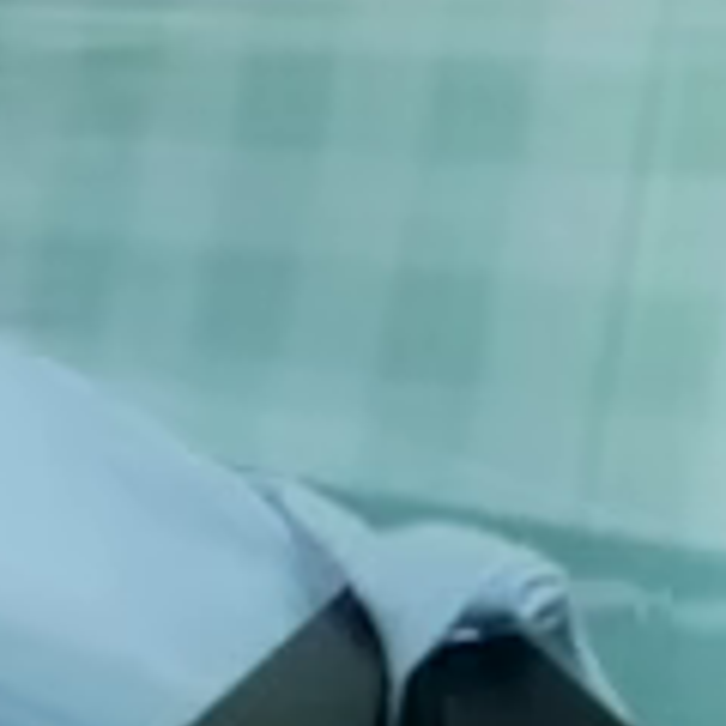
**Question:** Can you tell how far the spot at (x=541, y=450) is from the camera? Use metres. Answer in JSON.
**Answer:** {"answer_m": 0.465}

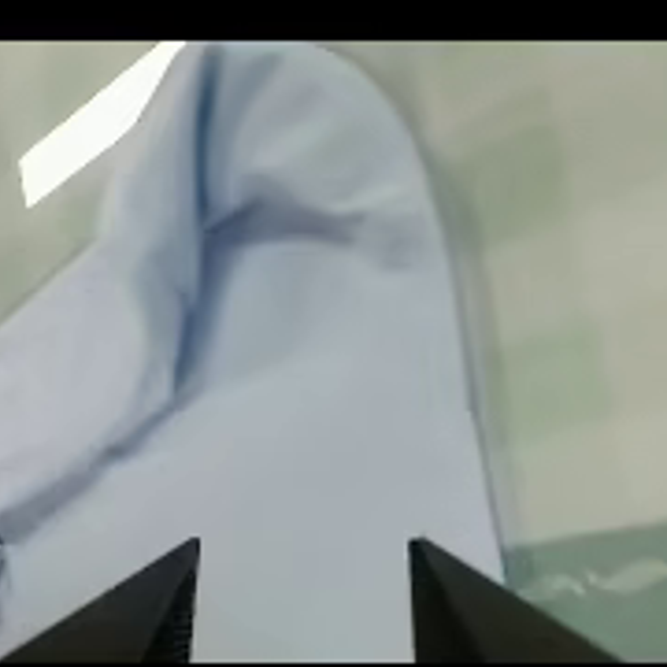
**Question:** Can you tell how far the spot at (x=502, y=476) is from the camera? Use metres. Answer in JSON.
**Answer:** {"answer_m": 0.329}

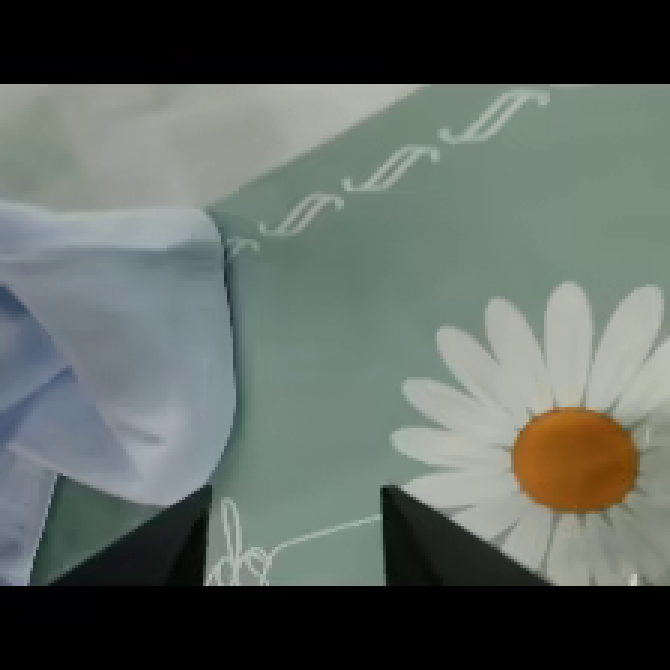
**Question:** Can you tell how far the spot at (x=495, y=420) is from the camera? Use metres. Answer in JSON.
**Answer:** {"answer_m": 0.250}

